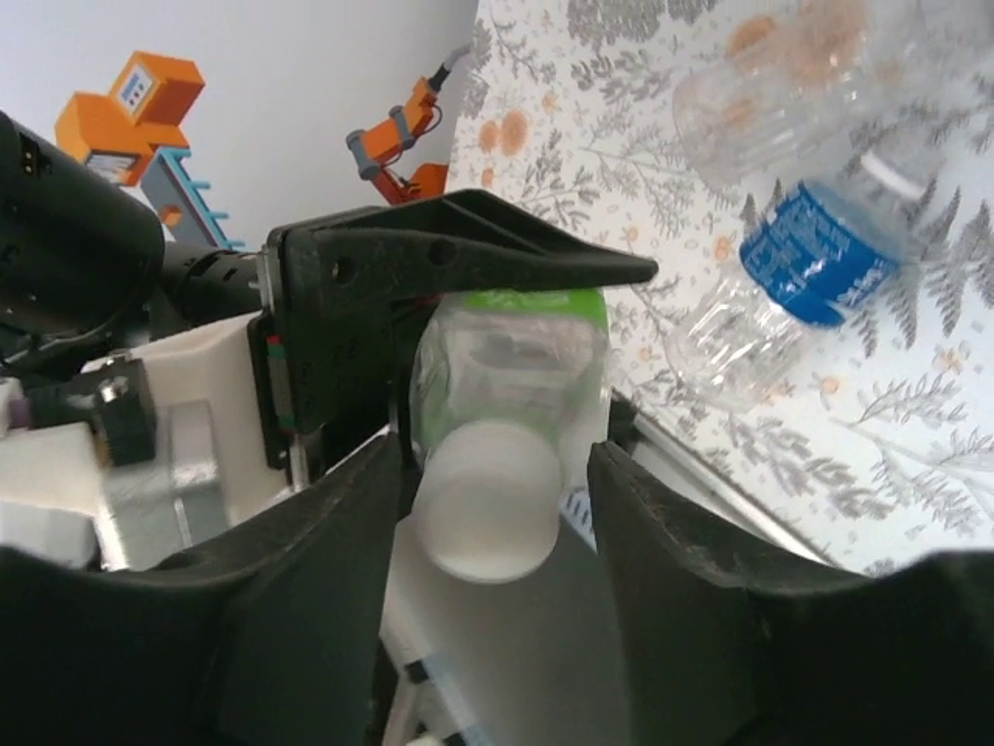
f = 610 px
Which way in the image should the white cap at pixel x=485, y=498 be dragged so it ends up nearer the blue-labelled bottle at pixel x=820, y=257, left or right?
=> Right.
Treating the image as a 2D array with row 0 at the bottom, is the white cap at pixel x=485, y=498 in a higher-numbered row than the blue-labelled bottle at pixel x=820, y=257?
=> No.
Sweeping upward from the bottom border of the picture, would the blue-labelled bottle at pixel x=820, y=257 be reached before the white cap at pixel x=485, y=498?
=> No.
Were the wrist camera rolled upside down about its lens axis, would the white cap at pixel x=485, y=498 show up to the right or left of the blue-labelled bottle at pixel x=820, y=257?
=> Right.
